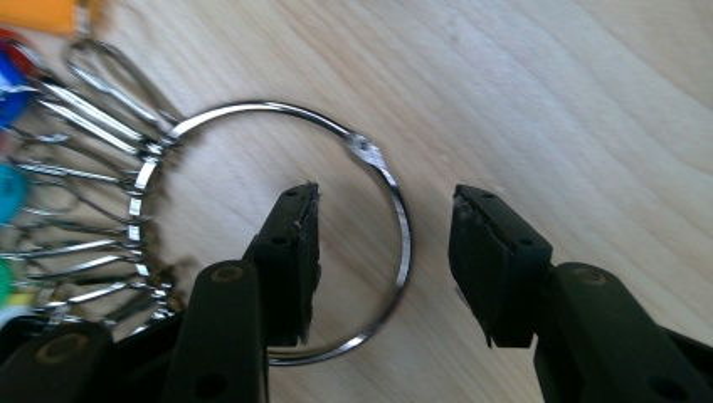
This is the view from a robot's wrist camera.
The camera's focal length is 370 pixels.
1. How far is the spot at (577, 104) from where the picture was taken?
~0.113 m
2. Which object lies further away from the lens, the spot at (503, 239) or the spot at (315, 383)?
the spot at (315, 383)
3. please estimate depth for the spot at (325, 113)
~0.114 m
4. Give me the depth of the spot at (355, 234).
~0.122 m
